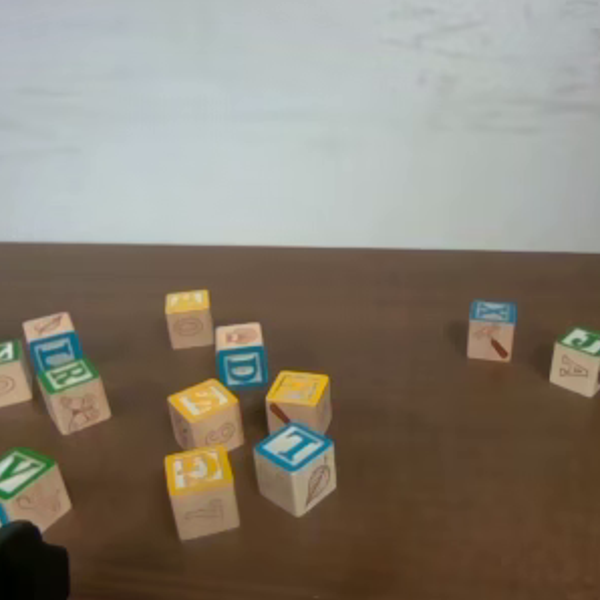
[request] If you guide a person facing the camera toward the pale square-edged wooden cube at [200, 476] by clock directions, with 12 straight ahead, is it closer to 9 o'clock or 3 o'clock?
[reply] 3 o'clock
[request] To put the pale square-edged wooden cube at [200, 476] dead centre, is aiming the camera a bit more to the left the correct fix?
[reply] yes
